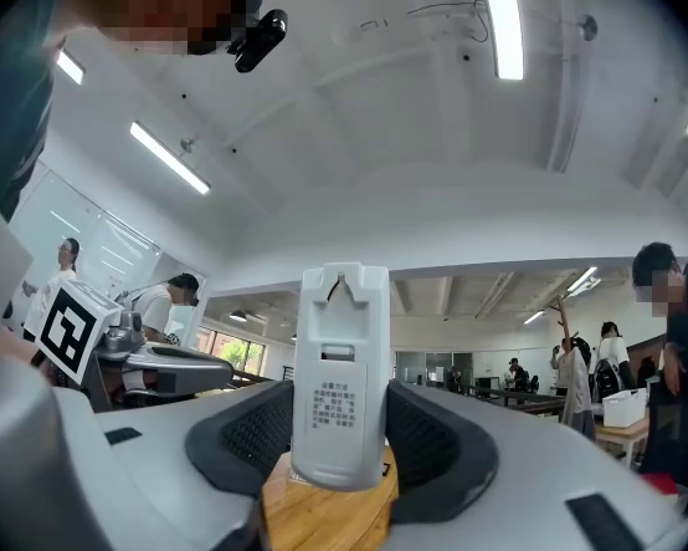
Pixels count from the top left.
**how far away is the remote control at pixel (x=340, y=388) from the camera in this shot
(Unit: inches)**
about 3.3 in

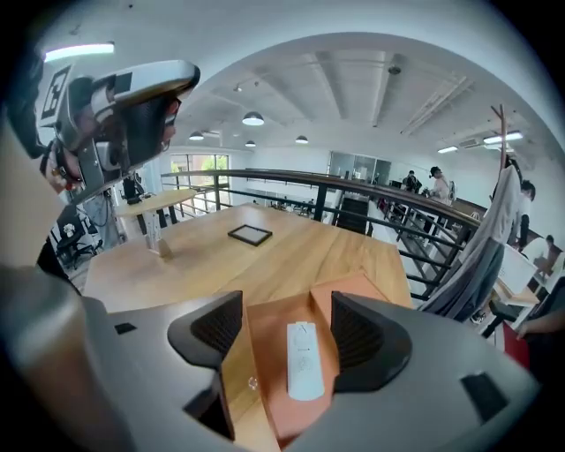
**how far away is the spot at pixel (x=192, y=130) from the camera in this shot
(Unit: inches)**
about 166.7 in

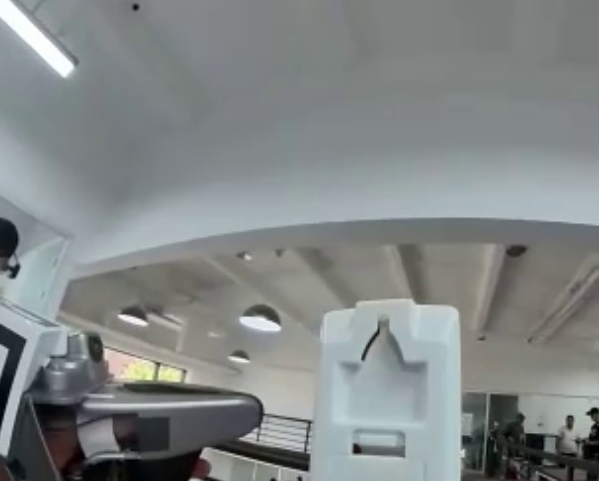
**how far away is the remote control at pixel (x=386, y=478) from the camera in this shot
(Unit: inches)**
about 2.7 in

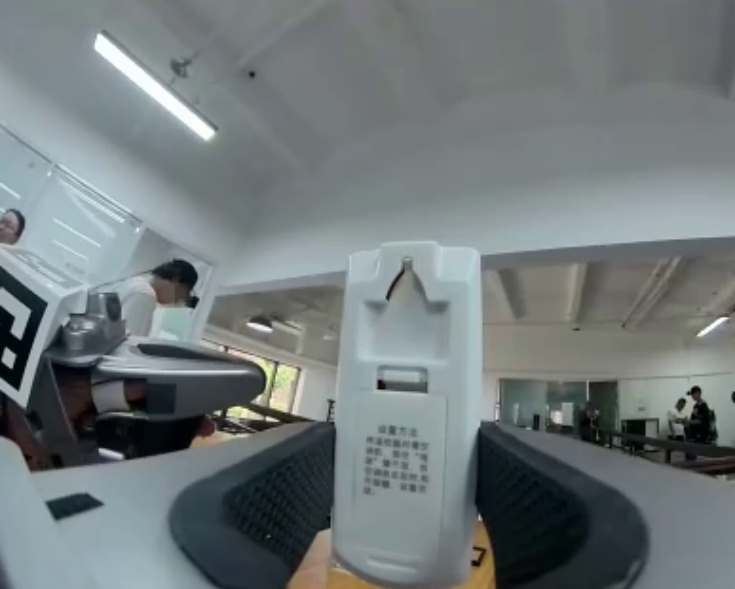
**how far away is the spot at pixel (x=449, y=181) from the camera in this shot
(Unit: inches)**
about 83.2 in

